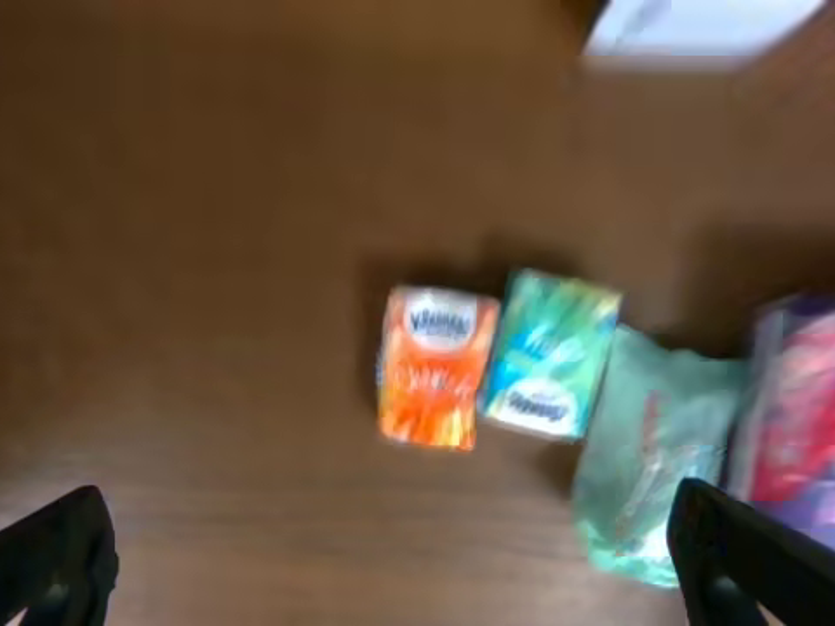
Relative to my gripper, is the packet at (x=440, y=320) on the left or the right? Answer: right
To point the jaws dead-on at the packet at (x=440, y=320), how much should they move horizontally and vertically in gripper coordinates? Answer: Right 2.2 centimeters; down 5.0 centimeters.
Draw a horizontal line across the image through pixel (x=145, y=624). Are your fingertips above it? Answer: Yes.
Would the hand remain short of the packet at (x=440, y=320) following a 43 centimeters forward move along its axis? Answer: No.
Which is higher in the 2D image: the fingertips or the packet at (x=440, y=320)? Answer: The packet at (x=440, y=320).
